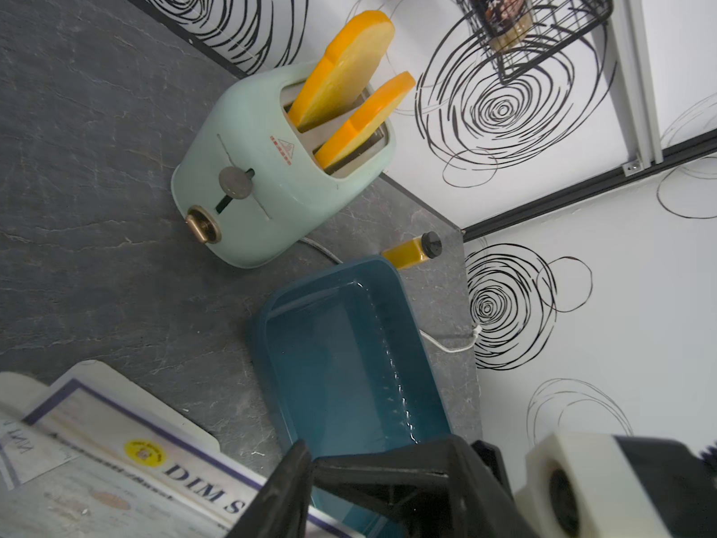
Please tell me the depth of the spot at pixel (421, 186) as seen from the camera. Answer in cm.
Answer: 69 cm
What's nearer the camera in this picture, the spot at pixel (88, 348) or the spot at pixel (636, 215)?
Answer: the spot at pixel (88, 348)
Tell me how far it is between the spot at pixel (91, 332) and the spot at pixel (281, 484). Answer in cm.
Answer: 29 cm
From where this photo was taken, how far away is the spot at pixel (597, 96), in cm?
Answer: 48 cm
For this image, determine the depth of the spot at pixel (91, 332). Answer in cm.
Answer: 28 cm
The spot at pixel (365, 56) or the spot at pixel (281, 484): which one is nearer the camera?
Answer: the spot at pixel (281, 484)
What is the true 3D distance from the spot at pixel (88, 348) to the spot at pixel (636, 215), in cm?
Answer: 89 cm
